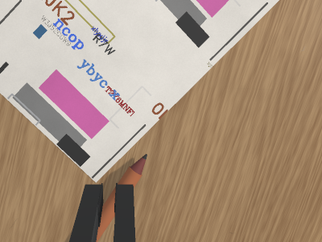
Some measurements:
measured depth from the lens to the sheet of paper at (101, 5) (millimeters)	230
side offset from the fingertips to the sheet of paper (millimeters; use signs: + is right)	-8
